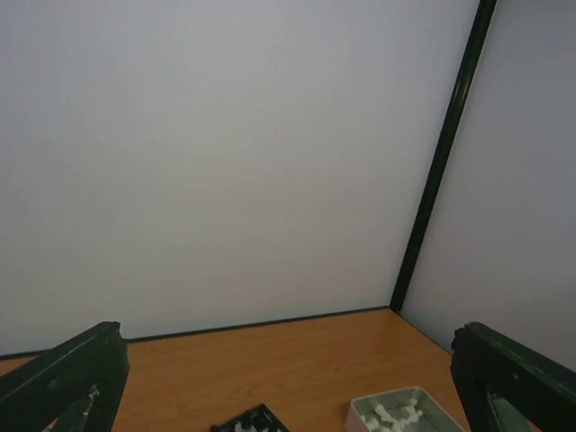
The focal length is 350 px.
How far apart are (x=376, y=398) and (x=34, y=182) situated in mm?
717

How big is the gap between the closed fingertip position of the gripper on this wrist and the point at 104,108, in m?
0.635

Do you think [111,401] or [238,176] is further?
[238,176]

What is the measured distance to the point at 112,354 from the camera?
0.291 ft

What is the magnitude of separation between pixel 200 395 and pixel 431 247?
0.762 meters

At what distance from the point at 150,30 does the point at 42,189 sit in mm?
330

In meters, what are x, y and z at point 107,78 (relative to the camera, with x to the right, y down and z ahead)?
(-0.300, -0.234, 0.590)

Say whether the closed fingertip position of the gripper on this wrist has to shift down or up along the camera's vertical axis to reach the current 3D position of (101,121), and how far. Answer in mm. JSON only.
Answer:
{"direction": "up", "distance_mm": 200}

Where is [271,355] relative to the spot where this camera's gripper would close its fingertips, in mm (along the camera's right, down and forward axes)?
(-32, 271, 683)

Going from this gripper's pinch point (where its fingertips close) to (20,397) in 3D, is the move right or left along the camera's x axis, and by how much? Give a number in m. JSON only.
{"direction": "left", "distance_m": 0.046}

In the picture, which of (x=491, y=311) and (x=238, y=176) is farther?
(x=491, y=311)

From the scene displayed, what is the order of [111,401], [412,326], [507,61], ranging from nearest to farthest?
[111,401], [507,61], [412,326]

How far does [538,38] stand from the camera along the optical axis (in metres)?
0.808

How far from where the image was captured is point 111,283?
70.8cm

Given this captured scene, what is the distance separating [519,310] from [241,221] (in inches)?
27.10

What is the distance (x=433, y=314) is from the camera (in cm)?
103.5

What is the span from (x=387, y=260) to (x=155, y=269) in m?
0.675

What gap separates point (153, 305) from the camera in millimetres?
765

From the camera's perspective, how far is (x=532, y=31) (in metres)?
0.820

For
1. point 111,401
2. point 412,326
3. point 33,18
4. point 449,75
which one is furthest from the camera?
point 412,326

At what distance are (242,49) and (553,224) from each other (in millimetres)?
765

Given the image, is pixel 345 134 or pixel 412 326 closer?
pixel 345 134

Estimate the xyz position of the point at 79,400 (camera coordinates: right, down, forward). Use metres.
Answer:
(-0.047, 0.042, 0.080)

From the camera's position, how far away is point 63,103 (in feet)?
1.881

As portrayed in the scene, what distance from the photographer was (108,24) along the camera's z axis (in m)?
0.566

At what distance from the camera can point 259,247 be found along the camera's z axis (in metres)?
0.843

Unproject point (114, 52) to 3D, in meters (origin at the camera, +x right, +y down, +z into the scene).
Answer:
(-0.284, -0.274, 0.582)
